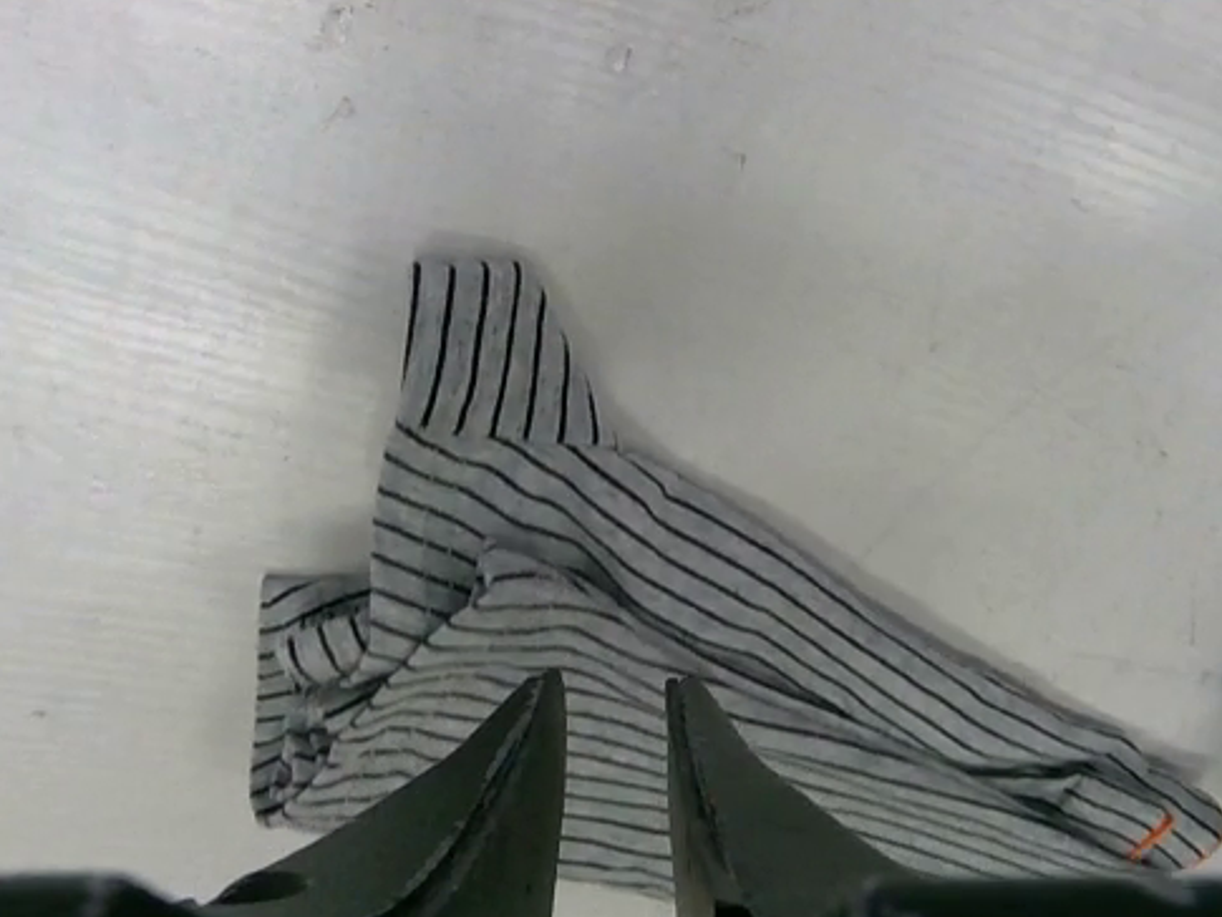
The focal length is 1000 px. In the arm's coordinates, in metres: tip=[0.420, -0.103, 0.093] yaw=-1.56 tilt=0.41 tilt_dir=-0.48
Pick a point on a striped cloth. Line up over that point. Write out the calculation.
Striped cloth: pixel (537, 547)
Going straight down, the gripper lands at: (565, 484)
Error right in the picture ≈ -0.007 m
Error up in the picture ≈ -0.015 m
Picture right, in the arm's axes = (cos(yaw), sin(yaw)) = (cos(-1.56), sin(-1.56)) = (0.011, -1.000)
Picture up, in the arm's axes = (-sin(yaw), cos(yaw)) = (1.000, 0.011)
Move = error right × picture right + error up × picture up = -0.007 × (0.011, -1.000) + (-0.015) × (1.000, 0.011) = (-0.015, 0.007) m
Goal = tip + move = (0.420, -0.103) + (-0.015, 0.007) = (0.405, -0.096) m
Length of the move = √((-0.015)² + 0.007²) = 0.017 m
Lined up already (within 0.02 m)? 0.017 < 0.02, so yes
